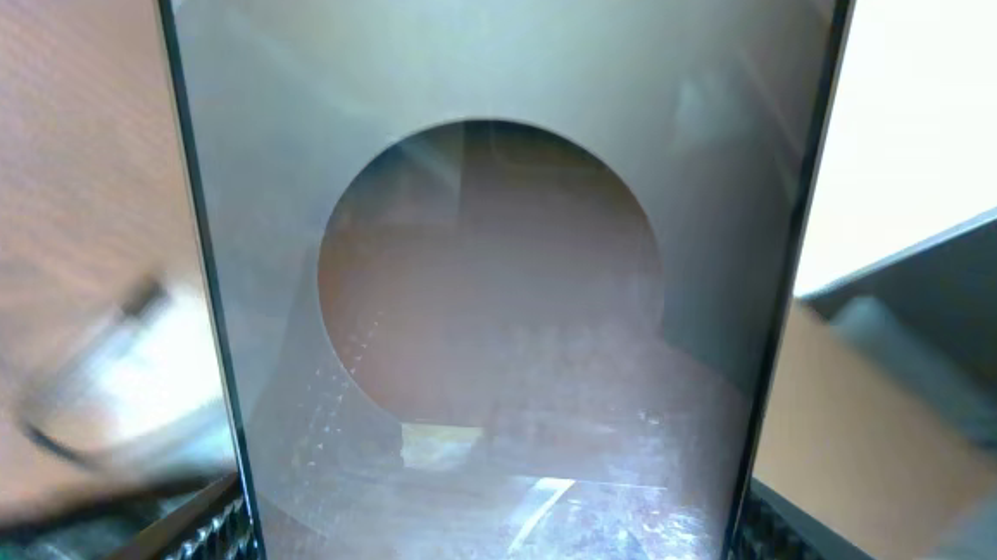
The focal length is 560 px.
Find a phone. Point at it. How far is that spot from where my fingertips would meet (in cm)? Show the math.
Where the fingertips would meet: pixel (496, 503), depth ≈ 9.5 cm
Phone: pixel (501, 173), depth ≈ 7.2 cm
Ahead = object depth - fingertip depth = 7.2 - 9.5 = -2.3 cm
Right of the fingertips ≈ 0.1 cm
Down from the fingertips ≈ -5.1 cm
Total distance = sqrt(ahead^2 + right^2 + down^2) = sqrt((-2.3)^2 + 0.1^2 + (-5.1)^2) = 5.6 cm
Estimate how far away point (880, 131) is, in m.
0.58
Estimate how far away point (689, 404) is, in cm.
8.3
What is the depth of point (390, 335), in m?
0.08
